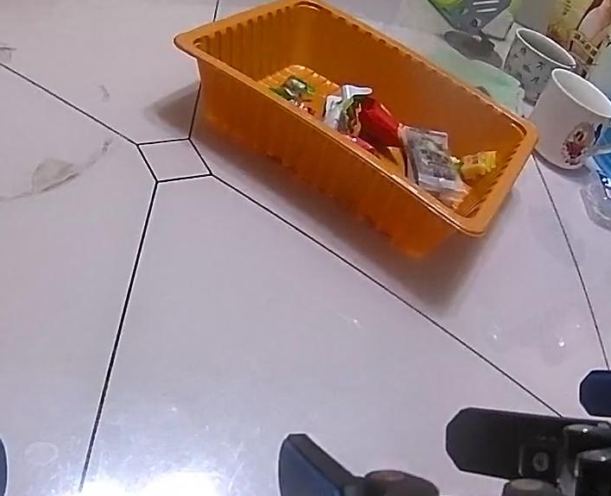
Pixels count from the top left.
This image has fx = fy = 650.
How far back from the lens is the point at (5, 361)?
around 32.4 centimeters
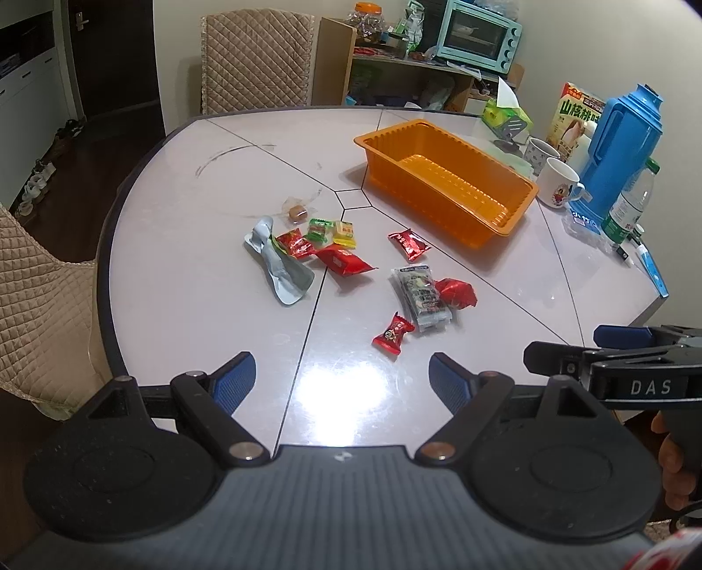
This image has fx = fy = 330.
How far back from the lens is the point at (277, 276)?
around 36.9 centimeters
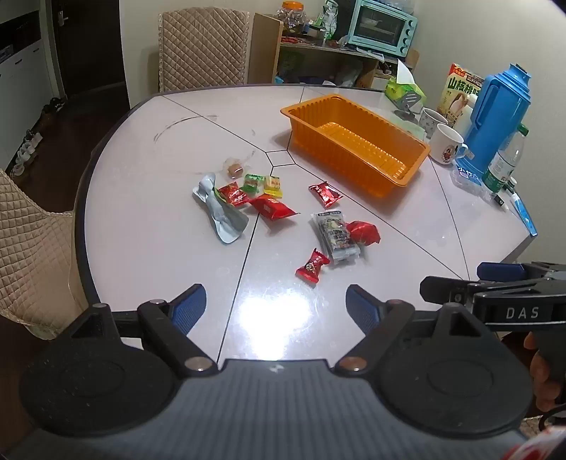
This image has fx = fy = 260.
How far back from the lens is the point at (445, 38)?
around 95.1 centimeters
